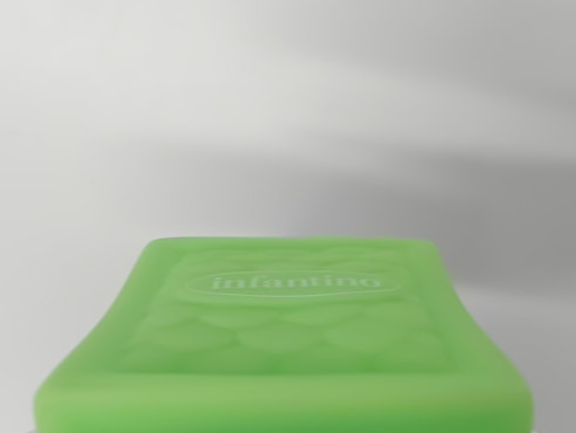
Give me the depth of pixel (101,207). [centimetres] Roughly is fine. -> That's 26cm.
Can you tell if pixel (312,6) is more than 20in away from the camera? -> No.
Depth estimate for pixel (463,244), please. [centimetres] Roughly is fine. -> That's 26cm.
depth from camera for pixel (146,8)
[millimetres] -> Estimated at 241mm.
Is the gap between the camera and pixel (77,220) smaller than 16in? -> Yes.
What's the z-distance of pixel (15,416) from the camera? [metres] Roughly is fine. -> Its depth is about 0.29m.
